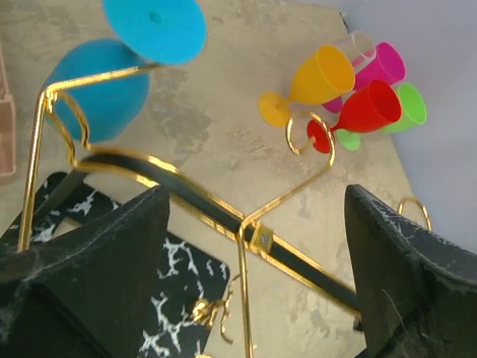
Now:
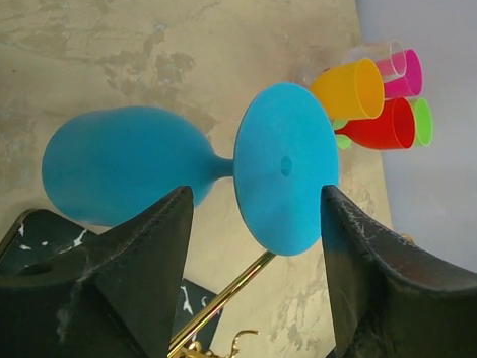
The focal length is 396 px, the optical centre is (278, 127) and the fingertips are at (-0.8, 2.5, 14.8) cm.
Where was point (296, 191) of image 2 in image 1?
[170, 33]
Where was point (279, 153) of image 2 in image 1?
[146, 7]
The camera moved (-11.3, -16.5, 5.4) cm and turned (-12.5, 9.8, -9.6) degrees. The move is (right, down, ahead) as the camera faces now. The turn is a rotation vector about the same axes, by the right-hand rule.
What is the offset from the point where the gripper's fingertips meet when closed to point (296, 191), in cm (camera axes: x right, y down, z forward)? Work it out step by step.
Match in image 1: (170, 33)
Lens distortion: small
Corrected for the turn = (170, 33) rotated by (12.5, -9.8, 9.6) degrees = (108, -101)
Shift in y = -101 - 191 = -292 px
Pixels from centre = -101 - 127 = -228 px
Depth = (focal length * move down - pixels from centre * move ahead) / shift = (396 * (-16.5) - (-228) * 5.4) / (-292) = (-6534 - (-1231.2)) / (-292) = -5302.8 / (-292) = 18.2 cm
Right of the camera = (x - centre x) * depth / focal length = (296 - 278) * 18.2 / 396 = 0.8 cm
Down from the camera = (y - centre y) * depth / focal length = (191 - 127) * 18.2 / 396 = 2.9 cm
From the fingertips = (right, down, depth) - fingertips = (0.8, 2.9, 18.2) - (-0.8, 2.5, 14.8) = (1.6, 0.4, 3.4) cm
Between the fingers? no
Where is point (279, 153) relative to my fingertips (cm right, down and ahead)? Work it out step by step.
Match in image 1: (146, 7)
Lens distortion: small
Corrected for the turn = (146, 7) rotated by (12.5, -9.8, 9.6) degrees = (81, -141)
Shift in y = -141 - 153 = -294 px
Pixels from centre = -141 - 127 = -268 px
Depth = (focal length * move down - pixels from centre * move ahead) / shift = (396 * (-16.5) - (-268) * 5.4) / (-294) = (-6534 - (-1447.2)) / (-294) = -5086.8 / (-294) = 17.3 cm
Right of the camera = (x - centre x) * depth / focal length = (279 - 278) * 17.3 / 396 = 0.0 cm
Down from the camera = (y - centre y) * depth / focal length = (153 - 127) * 17.3 / 396 = 1.1 cm
From the fingertips = (right, down, depth) - fingertips = (0.0, 1.1, 17.3) - (-0.8, 2.5, 14.8) = (0.8, -1.4, 2.5) cm
Between the fingers? no
